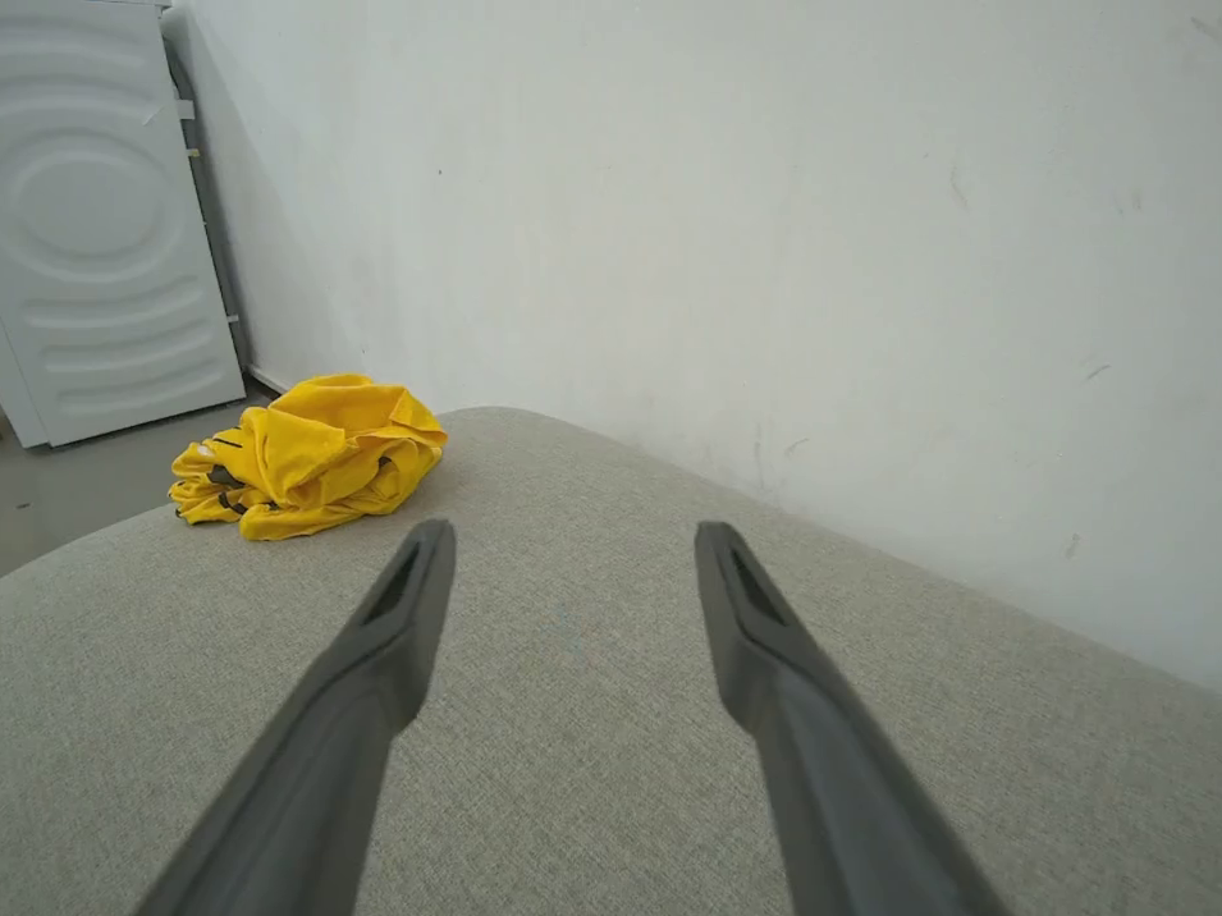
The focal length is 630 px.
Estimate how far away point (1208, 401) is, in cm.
37.1
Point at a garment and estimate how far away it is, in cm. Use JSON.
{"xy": [328, 456], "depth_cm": 39.2}
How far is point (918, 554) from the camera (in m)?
0.54
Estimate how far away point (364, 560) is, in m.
0.39
